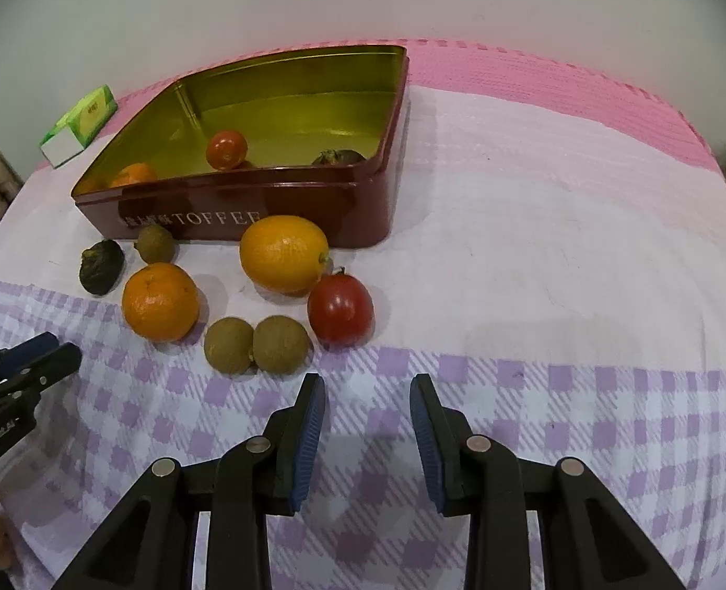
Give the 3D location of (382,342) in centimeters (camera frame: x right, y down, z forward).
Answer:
(0.8, 2.0, 13.7)

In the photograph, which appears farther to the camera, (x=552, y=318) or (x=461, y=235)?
(x=461, y=235)

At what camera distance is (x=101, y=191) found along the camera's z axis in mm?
147

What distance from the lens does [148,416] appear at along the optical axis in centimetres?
12.8

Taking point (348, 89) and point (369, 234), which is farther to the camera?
point (348, 89)

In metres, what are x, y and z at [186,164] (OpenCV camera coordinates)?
(-0.147, -0.109, 0.224)

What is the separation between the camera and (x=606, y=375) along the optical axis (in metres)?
0.117

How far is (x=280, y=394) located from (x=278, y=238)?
0.216 ft

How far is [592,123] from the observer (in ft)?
0.712

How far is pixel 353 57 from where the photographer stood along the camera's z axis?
21.4 centimetres

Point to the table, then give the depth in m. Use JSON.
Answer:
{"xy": [577, 443], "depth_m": 0.105}

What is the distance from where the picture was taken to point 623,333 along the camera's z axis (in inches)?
4.90

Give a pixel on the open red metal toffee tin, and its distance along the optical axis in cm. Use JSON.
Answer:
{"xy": [316, 203], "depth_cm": 13.7}

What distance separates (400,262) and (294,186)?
0.062 m

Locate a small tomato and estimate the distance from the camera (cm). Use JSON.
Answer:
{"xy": [226, 149], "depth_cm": 18.9}

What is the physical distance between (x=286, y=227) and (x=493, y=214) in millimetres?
112

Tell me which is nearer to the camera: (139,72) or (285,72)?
(285,72)

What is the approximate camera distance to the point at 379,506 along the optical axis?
104 millimetres

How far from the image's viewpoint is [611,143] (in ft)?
0.662

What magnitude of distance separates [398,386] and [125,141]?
0.956 ft

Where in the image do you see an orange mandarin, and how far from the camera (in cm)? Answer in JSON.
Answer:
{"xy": [133, 174], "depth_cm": 18.0}

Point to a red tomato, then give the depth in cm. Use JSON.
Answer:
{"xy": [340, 308], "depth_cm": 12.3}
